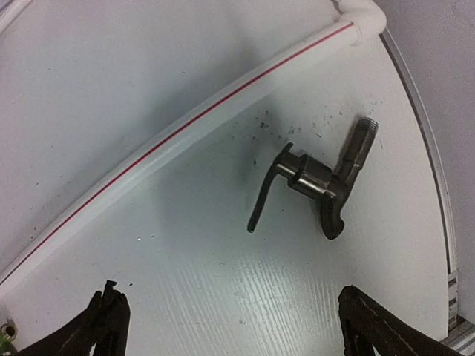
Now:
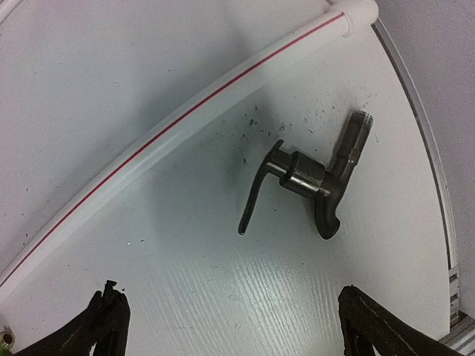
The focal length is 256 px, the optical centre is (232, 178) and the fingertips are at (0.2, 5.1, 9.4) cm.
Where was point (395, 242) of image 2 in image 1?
[396, 245]
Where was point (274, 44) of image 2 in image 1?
[283, 53]
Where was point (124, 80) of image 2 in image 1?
[138, 80]
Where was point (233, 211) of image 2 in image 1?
[242, 209]
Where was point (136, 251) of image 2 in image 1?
[146, 246]
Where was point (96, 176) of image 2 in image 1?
[110, 172]
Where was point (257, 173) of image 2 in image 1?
[267, 174]
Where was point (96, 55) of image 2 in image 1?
[110, 55]
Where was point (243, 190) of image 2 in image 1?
[253, 190]
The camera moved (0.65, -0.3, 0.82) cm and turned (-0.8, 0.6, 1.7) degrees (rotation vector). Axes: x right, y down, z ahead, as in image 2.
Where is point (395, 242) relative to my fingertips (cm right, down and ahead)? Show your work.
Same point in image 1: (396, 245)
Lens distortion: too large to triangulate
Depth by eye ≈ 19.9 cm
Right of the camera ≈ 15.1 cm
Down from the camera ≈ 6.0 cm
From the fingertips = (right, down, depth) - fingertips = (15.1, 6.0, 19.9) - (0.2, 5.1, 9.4) = (14.9, 0.9, 10.5) cm
Between the fingers? no
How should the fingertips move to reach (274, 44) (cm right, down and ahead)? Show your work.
Same point in image 1: (283, 53)
Lens distortion: too large to triangulate
Depth by eye ≈ 19.3 cm
Right of the camera ≈ 3.5 cm
Down from the camera ≈ -11.2 cm
From the fingertips = (right, down, depth) - fingertips = (3.5, -11.2, 19.3) - (0.2, 5.1, 9.4) = (3.3, -16.3, 9.9) cm
Between the fingers? no
